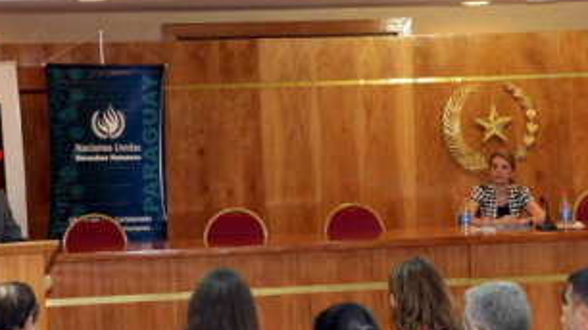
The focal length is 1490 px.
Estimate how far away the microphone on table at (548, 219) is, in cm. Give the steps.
Edges: (543, 196), (541, 230)
Actual size ≈ 22.2 cm
Size in the image = √((543 - 541)² + (230 - 196)²) = 34 px
Distance from the camera = focal length × actual size / size in the image = 1490 × 22.2 / 34 = 972.9 cm
